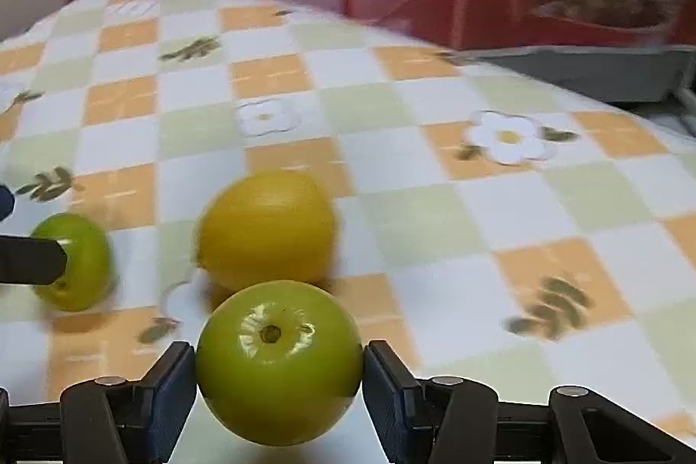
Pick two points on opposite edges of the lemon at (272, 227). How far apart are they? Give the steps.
True span ~ 6.1 cm
Edge pixels: (196, 237), (336, 220)
Span in the image = sqrt((336 - 196)**2 + (237 - 220)**2) = 141 px
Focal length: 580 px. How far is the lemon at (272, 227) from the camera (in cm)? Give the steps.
Distance from the camera = focal length * true span / span in the image = 580 * 6.1 / 141 = 25.1 cm
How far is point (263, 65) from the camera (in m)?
0.416
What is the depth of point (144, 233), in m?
0.304
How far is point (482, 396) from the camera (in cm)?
9.2
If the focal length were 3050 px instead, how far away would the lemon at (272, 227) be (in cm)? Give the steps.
Distance from the camera = focal length * true span / span in the image = 3050 * 6.1 / 141 = 132.0 cm
